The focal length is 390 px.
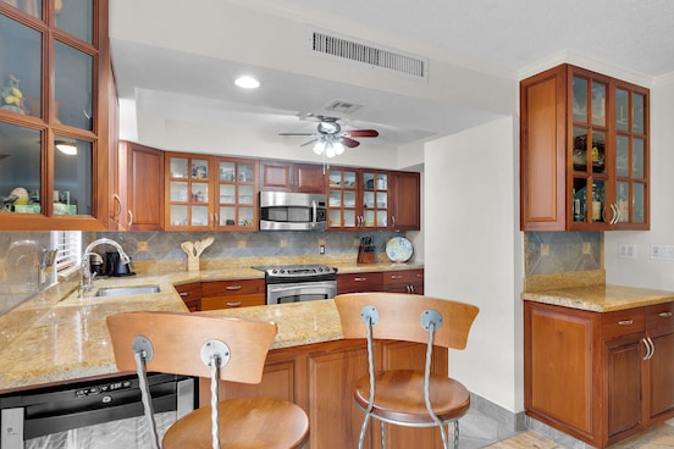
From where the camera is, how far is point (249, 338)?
93 centimetres

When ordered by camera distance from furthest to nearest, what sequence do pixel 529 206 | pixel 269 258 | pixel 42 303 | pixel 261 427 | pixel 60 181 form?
pixel 269 258 > pixel 529 206 > pixel 42 303 > pixel 60 181 > pixel 261 427

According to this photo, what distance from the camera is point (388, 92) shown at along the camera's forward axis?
2.22 meters

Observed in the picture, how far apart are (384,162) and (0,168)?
4114 millimetres

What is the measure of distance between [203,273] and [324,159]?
1.85 m

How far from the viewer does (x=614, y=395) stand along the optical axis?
86.8 inches

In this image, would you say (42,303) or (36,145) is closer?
(36,145)

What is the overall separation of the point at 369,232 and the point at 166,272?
253 centimetres

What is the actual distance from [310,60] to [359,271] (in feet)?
9.58

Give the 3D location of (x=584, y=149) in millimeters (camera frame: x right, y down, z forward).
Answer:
(1642, -498, 2529)

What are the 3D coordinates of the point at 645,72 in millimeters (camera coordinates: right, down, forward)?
(2168, -1068, 2673)

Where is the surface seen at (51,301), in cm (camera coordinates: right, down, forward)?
(-156, 43, 218)

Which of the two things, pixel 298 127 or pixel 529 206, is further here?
pixel 298 127

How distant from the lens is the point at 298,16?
6.48ft

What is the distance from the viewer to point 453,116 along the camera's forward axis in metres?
2.66

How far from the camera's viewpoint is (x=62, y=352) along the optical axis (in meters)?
1.32

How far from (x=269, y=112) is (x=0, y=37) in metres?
2.34

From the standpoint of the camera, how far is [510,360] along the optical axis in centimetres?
261

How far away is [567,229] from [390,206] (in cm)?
288

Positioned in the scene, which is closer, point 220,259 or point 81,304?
point 81,304

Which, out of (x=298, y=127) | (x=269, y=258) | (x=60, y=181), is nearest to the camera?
(x=60, y=181)

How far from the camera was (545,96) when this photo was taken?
253 centimetres

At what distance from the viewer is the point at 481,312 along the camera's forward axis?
2.84m
